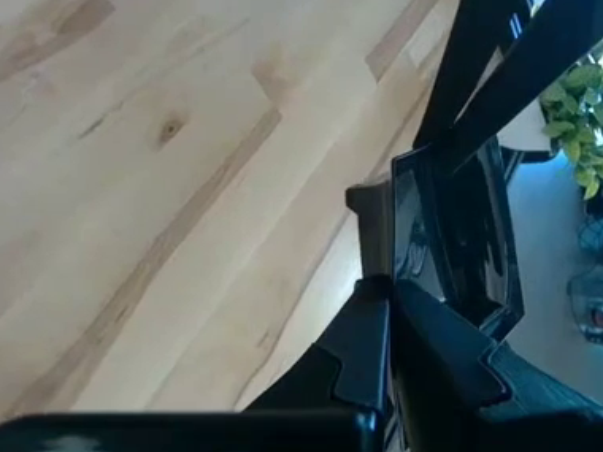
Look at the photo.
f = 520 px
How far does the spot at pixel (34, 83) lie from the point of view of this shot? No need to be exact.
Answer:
The depth at the spot at pixel (34, 83) is 0.24 m.
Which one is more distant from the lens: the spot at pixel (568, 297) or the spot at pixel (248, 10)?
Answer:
Looking at the spot at pixel (568, 297) and the spot at pixel (248, 10), the one further back is the spot at pixel (568, 297).
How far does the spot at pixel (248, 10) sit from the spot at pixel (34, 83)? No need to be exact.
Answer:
The real-world distance between the spot at pixel (34, 83) and the spot at pixel (248, 10) is approximately 0.14 m.
